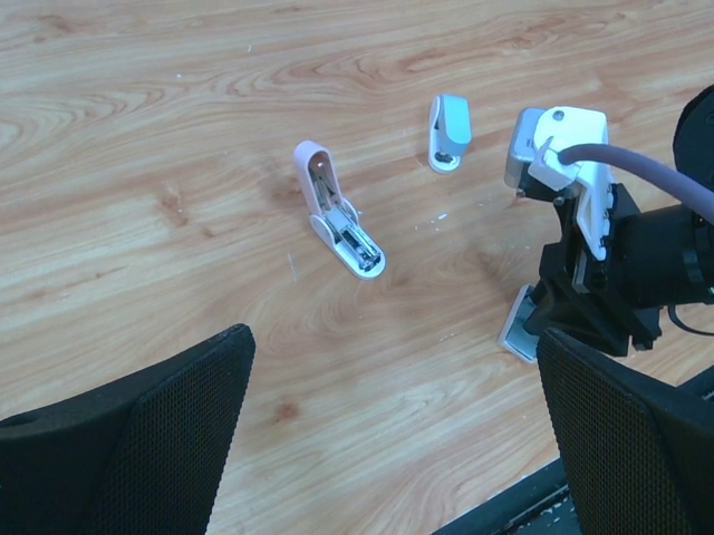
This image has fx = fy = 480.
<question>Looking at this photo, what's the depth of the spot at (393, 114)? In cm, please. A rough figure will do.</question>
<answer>The depth is 43 centimeters.</answer>
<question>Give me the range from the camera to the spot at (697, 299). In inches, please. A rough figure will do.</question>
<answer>10 inches or so.</answer>
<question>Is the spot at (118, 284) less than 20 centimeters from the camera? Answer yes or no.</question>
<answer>no</answer>
